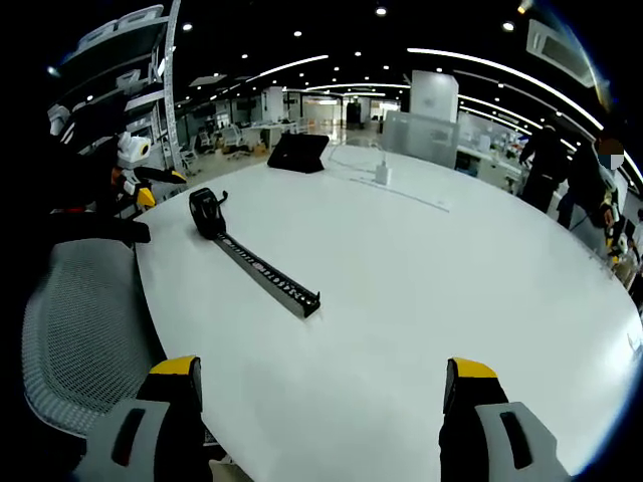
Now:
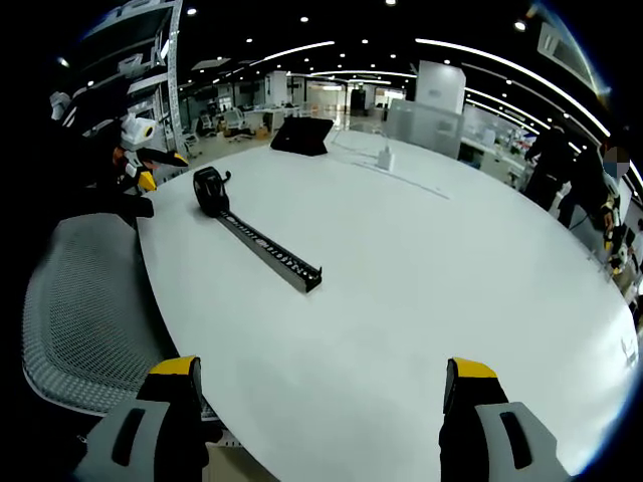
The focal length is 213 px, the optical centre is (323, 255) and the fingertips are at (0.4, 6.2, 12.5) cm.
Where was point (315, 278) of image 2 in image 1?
[313, 303]
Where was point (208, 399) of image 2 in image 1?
[208, 425]
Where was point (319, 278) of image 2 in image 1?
[318, 303]
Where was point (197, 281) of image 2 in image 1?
[194, 306]
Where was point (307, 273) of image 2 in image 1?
[305, 298]
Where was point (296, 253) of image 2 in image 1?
[293, 277]
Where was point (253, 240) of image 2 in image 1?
[250, 264]
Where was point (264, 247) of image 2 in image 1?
[261, 271]
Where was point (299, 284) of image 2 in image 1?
[297, 310]
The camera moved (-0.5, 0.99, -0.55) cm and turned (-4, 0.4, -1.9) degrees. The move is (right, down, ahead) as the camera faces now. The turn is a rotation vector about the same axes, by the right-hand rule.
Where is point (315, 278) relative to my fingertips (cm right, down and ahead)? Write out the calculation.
Match in image 1: (313, 303)
Lens distortion: small
With the camera's turn undone = (313, 303) rotated by (4, -0.4, 1.9) degrees = (310, 287)
Shift in y = 287 - 278 = 9 px, too small to triangulate
Estimated depth: about 23.9 cm
Right of the camera = (x - centre x) * depth / focal length = (315 - 323) * 23.9 / 213 = -0.9 cm
Down from the camera = (y - centre y) * depth / focal length = (278 - 255) * 23.9 / 213 = 2.6 cm
From the fingertips = (right, down, depth) - fingertips = (-0.9, 2.6, 23.9) - (0.4, 6.2, 12.5) = (-1.3, -3.6, 11.4) cm
Would the fingertips close on that exact spot? no
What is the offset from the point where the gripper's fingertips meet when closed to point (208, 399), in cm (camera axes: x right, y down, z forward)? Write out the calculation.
Match in image 1: (208, 425)
Lens distortion: too large to triangulate
Estimated depth: about 13.7 cm
Right of the camera: about -10.3 cm
Down from the camera: about 12.8 cm
From the fingertips = (right, down, depth) - fingertips = (-10.3, 12.8, 13.7) - (0.4, 6.2, 12.5) = (-10.7, 6.6, 1.2) cm
Would the fingertips close on that exact spot? no
